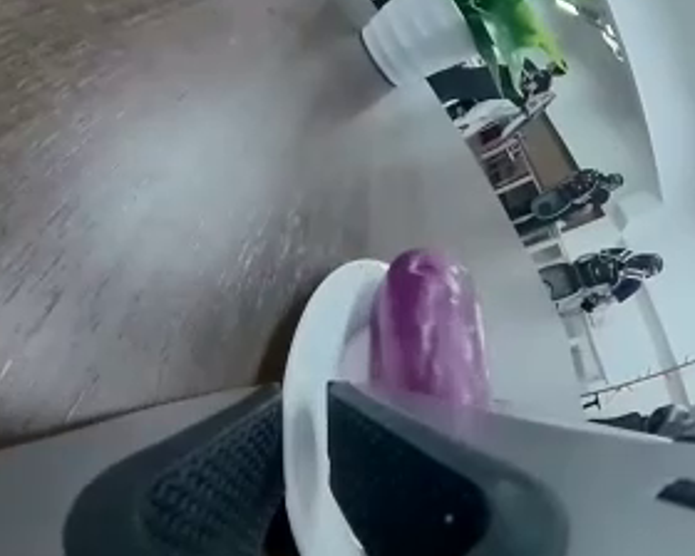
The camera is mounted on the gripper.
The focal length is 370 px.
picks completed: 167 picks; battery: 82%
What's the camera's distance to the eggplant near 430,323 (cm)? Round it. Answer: about 15 centimeters
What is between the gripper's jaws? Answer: The white plate's rim
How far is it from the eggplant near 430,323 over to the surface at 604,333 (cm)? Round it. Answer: about 482 centimeters
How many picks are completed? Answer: 167 picks
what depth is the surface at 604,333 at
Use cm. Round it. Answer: about 396 centimeters
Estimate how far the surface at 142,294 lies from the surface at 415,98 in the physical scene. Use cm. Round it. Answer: about 45 centimeters
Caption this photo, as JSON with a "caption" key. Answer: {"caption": "A gripper at the rim of a white plate with a shiny purple object on it"}
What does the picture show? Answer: A tilted view of a gripper at a white plate holding a shiny purple object, with a potted plant and robot-like machines in the background.
